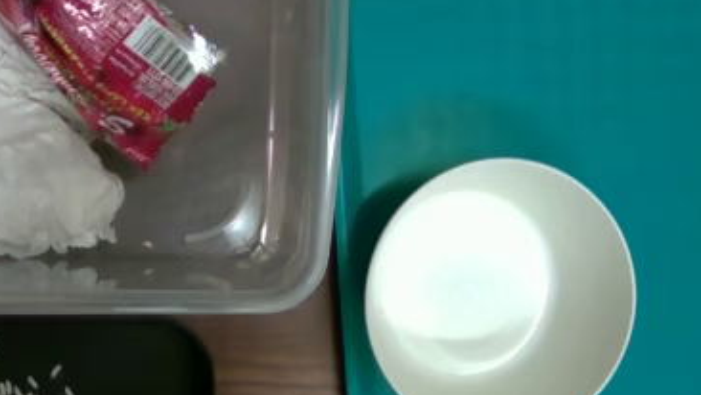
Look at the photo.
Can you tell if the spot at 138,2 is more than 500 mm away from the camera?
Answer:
no
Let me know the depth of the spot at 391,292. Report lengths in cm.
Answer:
30.0 cm
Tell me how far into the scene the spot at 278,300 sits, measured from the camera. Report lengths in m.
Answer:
0.196 m
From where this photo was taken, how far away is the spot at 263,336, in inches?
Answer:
11.6 in
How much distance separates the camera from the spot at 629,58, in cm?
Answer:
33.9 cm
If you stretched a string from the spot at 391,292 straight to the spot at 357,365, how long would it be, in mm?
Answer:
39 mm
